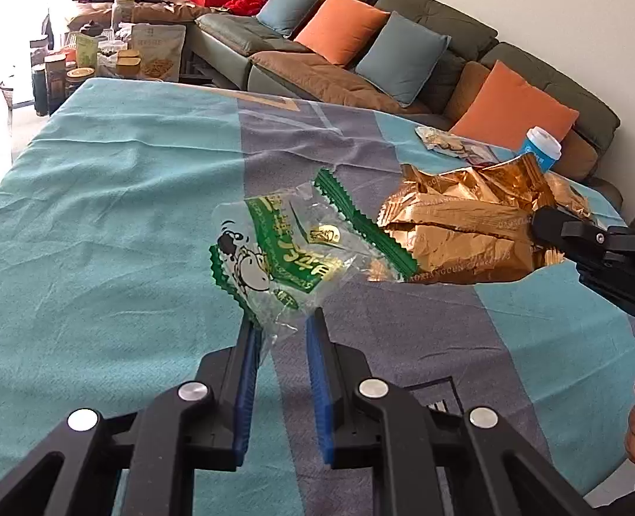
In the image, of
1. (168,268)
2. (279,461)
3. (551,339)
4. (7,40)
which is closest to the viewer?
(279,461)

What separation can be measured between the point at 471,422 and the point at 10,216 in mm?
256

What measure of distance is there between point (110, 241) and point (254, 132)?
0.585ft

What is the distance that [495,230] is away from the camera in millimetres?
174

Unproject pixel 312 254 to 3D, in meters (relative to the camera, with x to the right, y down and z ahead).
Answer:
(-0.002, -0.001, 0.120)

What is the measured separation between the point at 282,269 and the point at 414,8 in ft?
6.39

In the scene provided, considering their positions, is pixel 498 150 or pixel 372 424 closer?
pixel 372 424

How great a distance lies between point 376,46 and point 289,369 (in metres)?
1.70

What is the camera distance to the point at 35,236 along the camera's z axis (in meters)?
0.17

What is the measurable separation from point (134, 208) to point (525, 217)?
0.23 metres

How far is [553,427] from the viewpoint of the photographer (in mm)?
197

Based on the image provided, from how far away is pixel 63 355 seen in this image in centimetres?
13.6

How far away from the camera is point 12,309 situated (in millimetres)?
137

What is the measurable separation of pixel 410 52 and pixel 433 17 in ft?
1.10

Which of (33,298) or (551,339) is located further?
(551,339)

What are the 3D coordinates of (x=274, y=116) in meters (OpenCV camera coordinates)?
(-0.042, -0.144, 0.349)

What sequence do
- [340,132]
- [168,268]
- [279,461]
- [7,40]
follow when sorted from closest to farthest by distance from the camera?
1. [279,461]
2. [168,268]
3. [340,132]
4. [7,40]

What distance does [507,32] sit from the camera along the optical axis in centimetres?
133.2

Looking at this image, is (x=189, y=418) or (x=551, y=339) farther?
(x=551, y=339)

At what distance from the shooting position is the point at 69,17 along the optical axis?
1374mm

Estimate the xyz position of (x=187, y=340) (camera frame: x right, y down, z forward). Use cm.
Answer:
(-6.3, 4.2, 16.8)

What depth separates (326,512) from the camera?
0.431ft

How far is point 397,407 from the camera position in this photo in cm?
7.4
